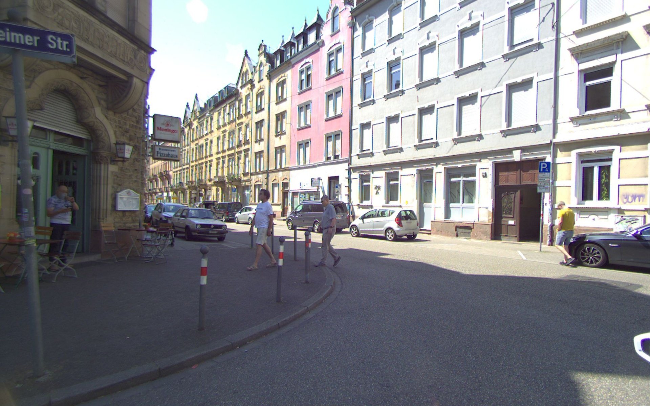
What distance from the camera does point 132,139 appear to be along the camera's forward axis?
9.32 m

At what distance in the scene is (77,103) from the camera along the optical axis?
7.78m

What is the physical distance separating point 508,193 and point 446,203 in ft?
11.1

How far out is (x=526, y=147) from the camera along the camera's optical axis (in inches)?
607

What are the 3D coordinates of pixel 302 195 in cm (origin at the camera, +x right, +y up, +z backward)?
(-228, 85, -3075)

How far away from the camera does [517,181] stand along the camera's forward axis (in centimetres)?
1590

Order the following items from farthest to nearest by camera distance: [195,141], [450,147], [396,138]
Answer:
[195,141]
[396,138]
[450,147]

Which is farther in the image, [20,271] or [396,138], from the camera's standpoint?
[396,138]

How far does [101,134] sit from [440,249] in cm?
1103

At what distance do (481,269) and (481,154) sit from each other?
35.1 ft

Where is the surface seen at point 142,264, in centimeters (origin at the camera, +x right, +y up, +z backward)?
(-414, -127, -747)

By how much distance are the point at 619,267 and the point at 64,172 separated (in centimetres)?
1473

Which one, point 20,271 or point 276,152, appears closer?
point 20,271

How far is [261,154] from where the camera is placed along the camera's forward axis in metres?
36.9

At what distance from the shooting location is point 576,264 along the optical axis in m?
9.59

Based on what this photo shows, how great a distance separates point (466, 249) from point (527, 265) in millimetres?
3572

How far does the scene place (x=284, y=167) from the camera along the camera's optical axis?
33.1 meters

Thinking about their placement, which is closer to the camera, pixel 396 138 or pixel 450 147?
pixel 450 147

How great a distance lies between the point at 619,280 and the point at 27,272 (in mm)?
12061

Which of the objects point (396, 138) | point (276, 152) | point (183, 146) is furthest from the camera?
point (183, 146)

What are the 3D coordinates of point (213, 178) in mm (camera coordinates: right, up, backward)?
(-15898, 3593, -46587)

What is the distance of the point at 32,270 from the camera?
5.81 metres

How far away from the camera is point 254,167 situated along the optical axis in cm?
3859
